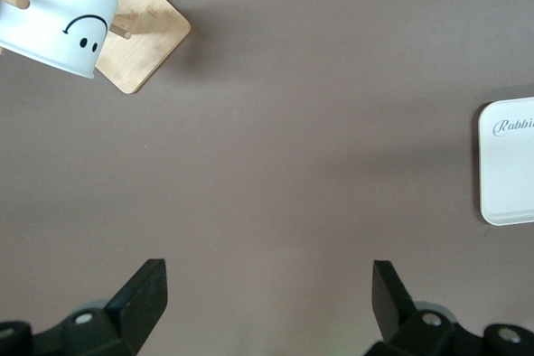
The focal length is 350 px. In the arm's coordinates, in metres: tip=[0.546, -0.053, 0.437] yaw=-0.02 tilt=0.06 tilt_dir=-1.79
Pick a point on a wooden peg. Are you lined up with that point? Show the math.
Wooden peg: pixel (16, 0)
Where the gripper would land: (289, 144)
Offset right in the picture ≈ -0.185 m
Offset up in the picture ≈ 0.154 m
Picture right, in the arm's axes = (cos(yaw), sin(yaw)) = (cos(-0.02), sin(-0.02)) = (1.000, -0.020)
Picture up, in the arm's axes = (-sin(yaw), cos(yaw)) = (0.020, 1.000)
Move = offset right * picture right + offset up * picture up = -0.185 * (1.000, -0.020) + 0.154 * (0.020, 1.000) = (-0.182, 0.158) m
Goal = tip + move = (0.546, -0.053) + (-0.182, 0.158) = (0.364, 0.105) m
Distance to move = sqrt((-0.182)^2 + 0.158^2) = 0.241 m
Lined up (within 0.02 m)? 0.241 >= 0.02, so no
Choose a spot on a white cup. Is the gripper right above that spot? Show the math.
White cup: pixel (63, 27)
Where the gripper would land: (289, 144)
Offset right in the picture ≈ -0.188 m
Offset up in the picture ≈ 0.145 m
Picture right, in the arm's axes = (cos(yaw), sin(yaw)) = (cos(-0.02), sin(-0.02)) = (1.000, -0.020)
Picture up, in the arm's axes = (-sin(yaw), cos(yaw)) = (0.020, 1.000)
Move = offset right * picture right + offset up * picture up = -0.188 * (1.000, -0.020) + 0.145 * (0.020, 1.000) = (-0.185, 0.149) m
Goal = tip + move = (0.546, -0.053) + (-0.185, 0.149) = (0.361, 0.096) m
Distance to move = sqrt((-0.185)^2 + 0.149^2) = 0.238 m
Lined up (within 0.02 m)? 0.238 >= 0.02, so no
